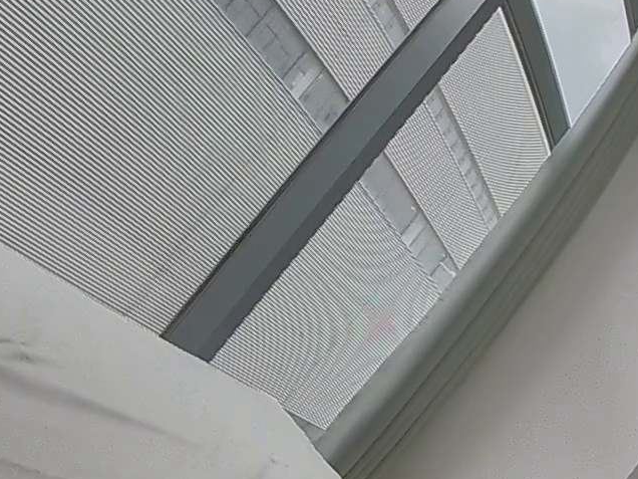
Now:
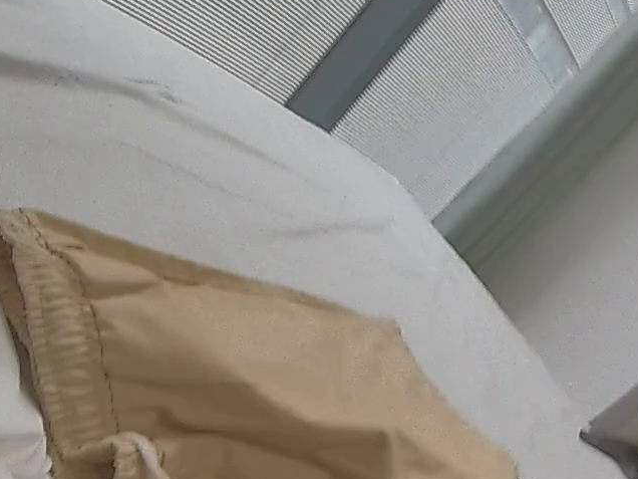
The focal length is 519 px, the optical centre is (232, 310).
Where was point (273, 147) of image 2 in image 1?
[138, 402]
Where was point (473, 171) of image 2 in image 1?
[356, 387]
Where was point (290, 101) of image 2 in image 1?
[171, 327]
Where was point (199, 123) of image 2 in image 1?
[54, 389]
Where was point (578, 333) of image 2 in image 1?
out of view
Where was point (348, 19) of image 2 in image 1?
[228, 249]
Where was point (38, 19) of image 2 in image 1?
out of view
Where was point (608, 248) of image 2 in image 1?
[495, 449]
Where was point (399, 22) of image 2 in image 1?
[277, 253]
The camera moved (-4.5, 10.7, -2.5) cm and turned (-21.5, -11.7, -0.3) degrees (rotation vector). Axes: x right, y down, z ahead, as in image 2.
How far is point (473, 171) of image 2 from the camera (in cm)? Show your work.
Same point in image 1: (356, 387)
Lens distortion: too large to triangulate
Depth by eye ≈ 175.1 cm
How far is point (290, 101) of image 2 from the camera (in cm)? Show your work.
Same point in image 1: (171, 327)
Lens distortion: too large to triangulate
Depth by eye ≈ 144.9 cm
